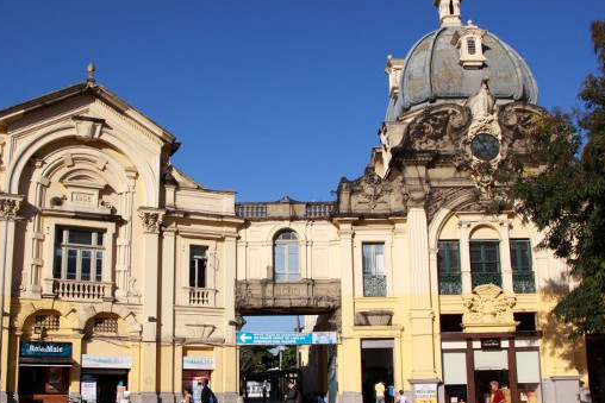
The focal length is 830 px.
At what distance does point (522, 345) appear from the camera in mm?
34819

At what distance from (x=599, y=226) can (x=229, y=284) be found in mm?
16697

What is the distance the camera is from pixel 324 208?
36.1 metres

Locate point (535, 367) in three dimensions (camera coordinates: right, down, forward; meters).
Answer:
(9.61, 6.89, 34.84)

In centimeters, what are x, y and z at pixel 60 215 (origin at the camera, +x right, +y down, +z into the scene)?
(-962, 57, 3272)

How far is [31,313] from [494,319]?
18.6 m

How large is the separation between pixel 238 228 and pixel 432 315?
8.87m

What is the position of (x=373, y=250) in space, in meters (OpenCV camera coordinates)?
(3.01, 2.08, 35.58)

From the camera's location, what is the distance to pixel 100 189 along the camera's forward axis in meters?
34.0

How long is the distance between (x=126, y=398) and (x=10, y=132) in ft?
37.4

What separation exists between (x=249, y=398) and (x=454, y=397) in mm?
40402

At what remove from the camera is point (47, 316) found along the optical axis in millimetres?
32080

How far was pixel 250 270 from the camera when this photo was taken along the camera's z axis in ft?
116

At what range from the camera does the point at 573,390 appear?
3408 centimetres

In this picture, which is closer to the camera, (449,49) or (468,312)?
(468,312)

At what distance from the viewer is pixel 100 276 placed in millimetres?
33399

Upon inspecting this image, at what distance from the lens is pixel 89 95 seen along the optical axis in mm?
34058

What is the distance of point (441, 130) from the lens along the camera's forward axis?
36257 mm

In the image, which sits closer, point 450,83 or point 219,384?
point 219,384

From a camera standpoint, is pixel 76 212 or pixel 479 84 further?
pixel 479 84

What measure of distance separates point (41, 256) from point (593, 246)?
20337 mm
